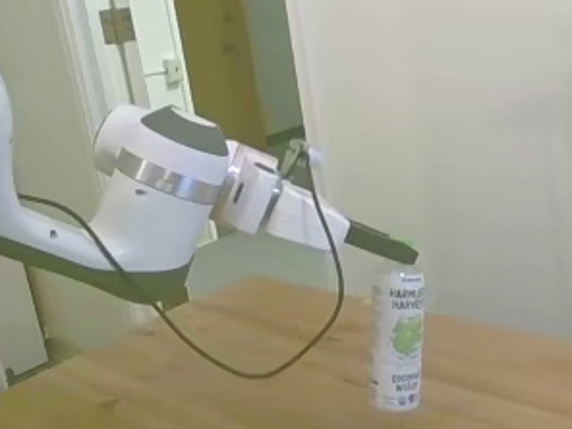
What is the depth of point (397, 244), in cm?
83.5
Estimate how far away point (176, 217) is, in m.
0.68
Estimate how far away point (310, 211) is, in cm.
73.5
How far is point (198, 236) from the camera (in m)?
0.71
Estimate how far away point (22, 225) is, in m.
0.59
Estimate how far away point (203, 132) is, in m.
0.69
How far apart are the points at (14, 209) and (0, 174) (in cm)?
3.6
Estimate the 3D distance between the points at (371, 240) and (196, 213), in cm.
21.0
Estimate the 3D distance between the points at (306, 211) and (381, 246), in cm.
12.7
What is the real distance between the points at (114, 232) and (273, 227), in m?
0.15
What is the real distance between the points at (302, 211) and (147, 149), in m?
0.16
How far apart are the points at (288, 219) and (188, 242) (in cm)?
9.8
